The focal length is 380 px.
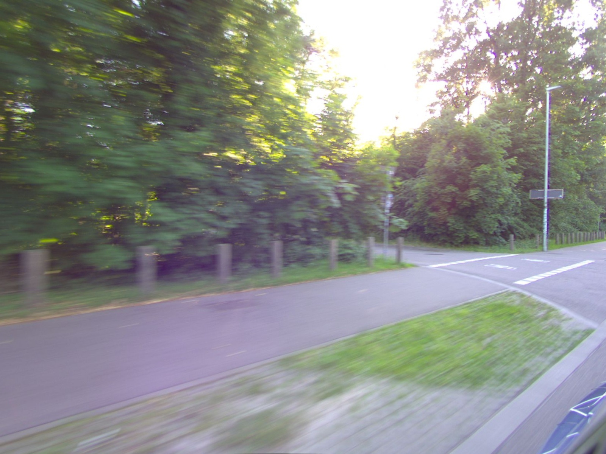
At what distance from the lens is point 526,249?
64.6 feet

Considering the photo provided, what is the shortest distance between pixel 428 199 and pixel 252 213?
1439cm

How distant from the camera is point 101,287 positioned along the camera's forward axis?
6.65 metres

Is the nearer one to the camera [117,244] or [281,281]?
[117,244]

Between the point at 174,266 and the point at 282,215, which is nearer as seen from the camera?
the point at 174,266

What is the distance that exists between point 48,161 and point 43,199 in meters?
0.62

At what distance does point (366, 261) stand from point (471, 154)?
41.3 feet

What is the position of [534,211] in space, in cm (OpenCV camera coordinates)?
(1457, -94, 2474)

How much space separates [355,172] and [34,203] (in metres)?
8.97

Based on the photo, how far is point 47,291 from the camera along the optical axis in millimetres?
6038

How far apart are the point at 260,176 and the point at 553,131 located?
81.9 feet

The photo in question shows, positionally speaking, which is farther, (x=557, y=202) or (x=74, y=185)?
(x=557, y=202)

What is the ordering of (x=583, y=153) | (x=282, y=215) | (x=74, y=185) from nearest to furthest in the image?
1. (x=74, y=185)
2. (x=282, y=215)
3. (x=583, y=153)

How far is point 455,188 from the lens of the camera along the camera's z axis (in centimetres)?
1993

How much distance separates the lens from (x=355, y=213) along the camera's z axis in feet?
40.5

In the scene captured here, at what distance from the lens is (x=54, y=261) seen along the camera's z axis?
6.30 metres

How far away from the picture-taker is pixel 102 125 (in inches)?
230

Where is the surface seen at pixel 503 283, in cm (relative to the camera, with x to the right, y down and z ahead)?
(465, 128, 908)

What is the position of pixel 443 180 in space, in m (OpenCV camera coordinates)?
(7.86, -2.50, 21.64)

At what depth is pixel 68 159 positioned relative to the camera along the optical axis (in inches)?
257

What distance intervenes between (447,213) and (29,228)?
19786mm

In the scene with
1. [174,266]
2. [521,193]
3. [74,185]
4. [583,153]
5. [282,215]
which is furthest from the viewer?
[583,153]

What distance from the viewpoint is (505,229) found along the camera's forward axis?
76.7 feet
